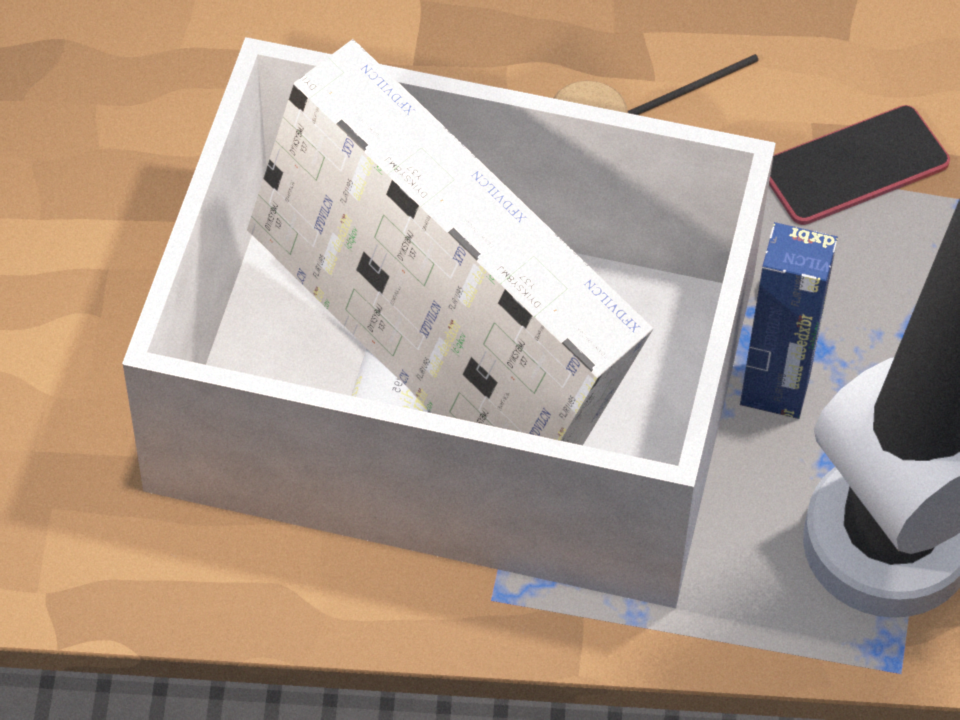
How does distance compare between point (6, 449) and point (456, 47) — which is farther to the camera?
point (456, 47)

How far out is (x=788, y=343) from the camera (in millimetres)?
2082

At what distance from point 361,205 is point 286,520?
260mm

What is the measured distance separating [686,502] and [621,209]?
0.314 metres

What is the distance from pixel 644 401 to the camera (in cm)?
216.2

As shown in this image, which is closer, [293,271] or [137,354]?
[137,354]

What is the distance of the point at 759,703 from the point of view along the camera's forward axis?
203.7 cm

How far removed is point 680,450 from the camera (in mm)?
2139

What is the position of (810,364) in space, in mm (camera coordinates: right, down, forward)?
(241, 3, 2101)

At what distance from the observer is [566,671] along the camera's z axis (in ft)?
6.691

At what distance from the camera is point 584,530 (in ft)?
6.590

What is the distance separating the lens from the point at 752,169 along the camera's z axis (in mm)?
2075

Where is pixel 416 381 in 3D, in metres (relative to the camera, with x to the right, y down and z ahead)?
(-0.046, 0.016, 2.078)

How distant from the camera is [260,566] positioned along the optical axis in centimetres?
208.3

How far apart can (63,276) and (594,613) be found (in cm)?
49.9

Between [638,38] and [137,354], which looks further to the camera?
[638,38]

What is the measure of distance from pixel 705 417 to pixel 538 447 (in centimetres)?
11.7
